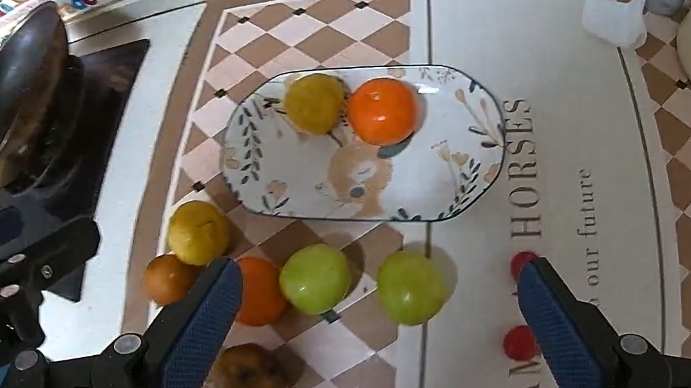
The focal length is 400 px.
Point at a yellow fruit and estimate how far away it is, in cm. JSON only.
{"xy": [315, 102], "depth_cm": 36.2}
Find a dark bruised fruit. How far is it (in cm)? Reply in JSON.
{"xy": [251, 376], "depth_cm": 26.9}
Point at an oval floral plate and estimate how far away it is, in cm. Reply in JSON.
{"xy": [446, 181], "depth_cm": 35.7}
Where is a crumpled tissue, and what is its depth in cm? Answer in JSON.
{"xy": [614, 20], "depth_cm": 39.3}
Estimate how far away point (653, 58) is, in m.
0.378
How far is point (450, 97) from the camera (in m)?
0.386
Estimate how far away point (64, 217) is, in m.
0.426
